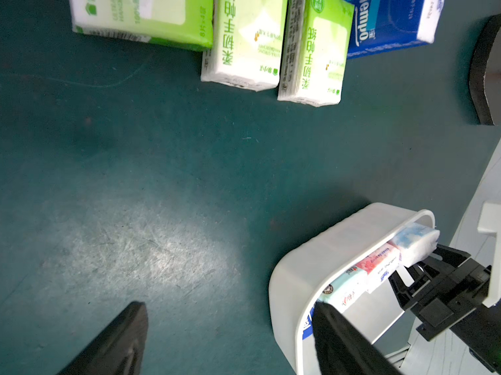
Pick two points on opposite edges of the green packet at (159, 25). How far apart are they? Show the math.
True size ≈ 7.0 cm
Opposite edges: (72, 25), (212, 25)
Size in the image = 212 − 72 = 140 px
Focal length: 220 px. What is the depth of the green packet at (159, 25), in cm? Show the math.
Distance from the camera = focal length × true size / size in the image = 220 × 7.0 / 140 = 11.0 cm
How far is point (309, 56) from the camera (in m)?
0.17
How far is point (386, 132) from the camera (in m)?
0.29
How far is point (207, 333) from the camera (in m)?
0.23
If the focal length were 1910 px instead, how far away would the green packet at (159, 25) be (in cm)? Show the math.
Distance from the camera = focal length × true size / size in the image = 1910 × 7.0 / 140 = 95.5 cm
